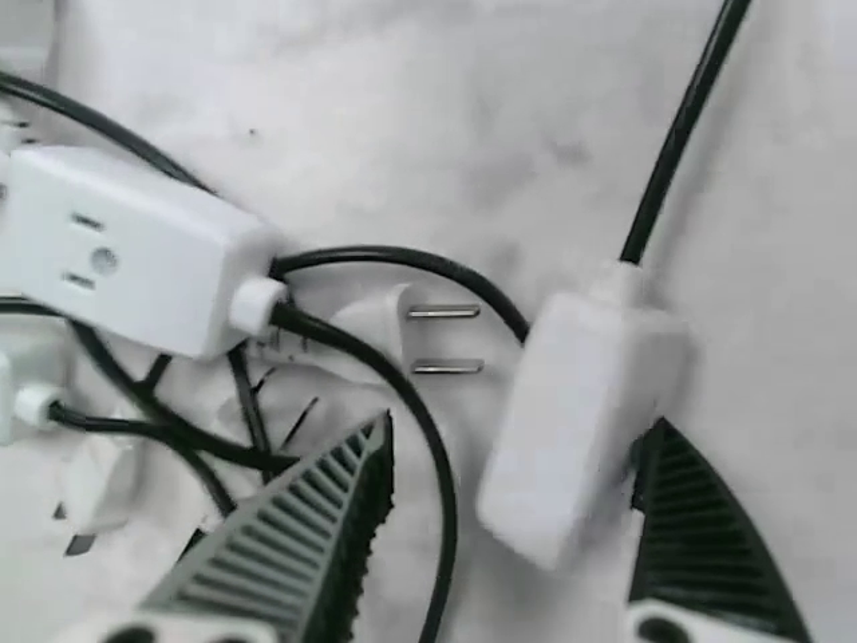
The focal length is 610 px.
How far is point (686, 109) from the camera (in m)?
0.103
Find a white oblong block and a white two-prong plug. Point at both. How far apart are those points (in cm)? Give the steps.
White oblong block: pixel (576, 415), depth: about 10.4 cm
White two-prong plug: pixel (395, 334), depth: about 12.8 cm
Offset across the image: about 3.4 cm
Depth offset = 12.8 - 10.4 = 2.4 cm
Total distance = sqrt(offset across the image^2 + depth offset^2) = sqrt(3.4^2 + 2.4^2) = 4.2 cm
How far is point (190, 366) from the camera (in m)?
0.142
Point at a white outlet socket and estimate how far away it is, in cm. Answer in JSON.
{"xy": [121, 267], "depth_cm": 11.2}
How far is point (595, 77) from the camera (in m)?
0.110
